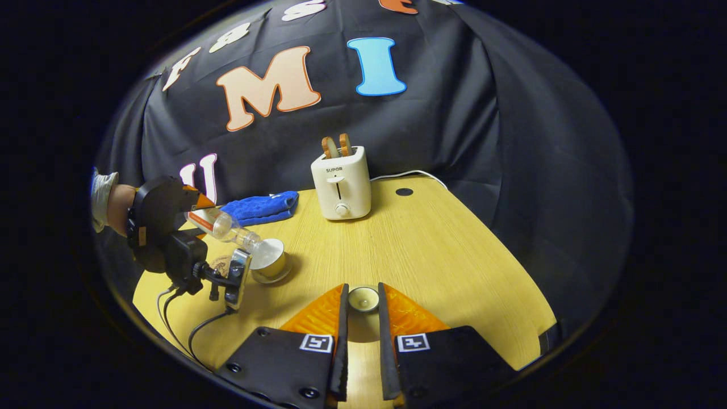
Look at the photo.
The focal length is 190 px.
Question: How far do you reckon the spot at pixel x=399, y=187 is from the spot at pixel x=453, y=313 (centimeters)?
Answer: 50

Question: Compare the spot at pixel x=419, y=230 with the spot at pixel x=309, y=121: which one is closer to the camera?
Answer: spot at pixel x=419, y=230

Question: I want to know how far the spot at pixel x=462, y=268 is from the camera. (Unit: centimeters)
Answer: 26

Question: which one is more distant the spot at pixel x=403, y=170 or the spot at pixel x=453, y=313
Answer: spot at pixel x=403, y=170

